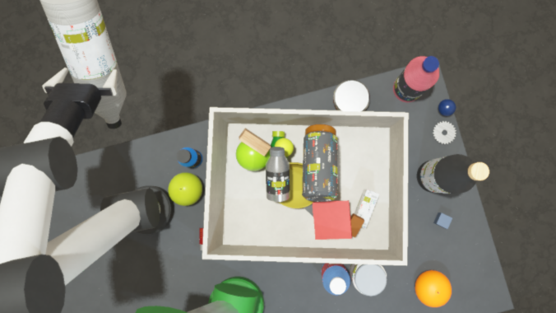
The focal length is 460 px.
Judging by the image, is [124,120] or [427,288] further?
[124,120]

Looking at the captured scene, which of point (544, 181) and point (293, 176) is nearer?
point (293, 176)

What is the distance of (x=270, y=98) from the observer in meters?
1.810

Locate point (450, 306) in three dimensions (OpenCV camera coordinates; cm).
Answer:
(39.4, 34.3, 103.9)

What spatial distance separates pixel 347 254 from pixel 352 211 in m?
0.128

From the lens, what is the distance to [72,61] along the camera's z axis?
861mm

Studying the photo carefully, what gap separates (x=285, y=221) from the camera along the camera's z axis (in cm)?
107.5

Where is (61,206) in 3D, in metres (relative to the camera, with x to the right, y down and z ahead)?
(-0.509, 0.117, 1.118)

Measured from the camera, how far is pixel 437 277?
987mm

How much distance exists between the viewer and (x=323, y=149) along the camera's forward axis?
91.0cm

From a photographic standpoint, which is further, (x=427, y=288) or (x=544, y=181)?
(x=544, y=181)

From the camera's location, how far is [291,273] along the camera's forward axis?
3.508ft

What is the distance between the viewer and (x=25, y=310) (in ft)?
1.721

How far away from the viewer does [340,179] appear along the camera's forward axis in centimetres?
107.3

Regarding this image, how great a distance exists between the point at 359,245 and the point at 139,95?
1.165m

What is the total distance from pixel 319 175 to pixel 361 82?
0.287 meters

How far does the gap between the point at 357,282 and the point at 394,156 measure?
0.280 m
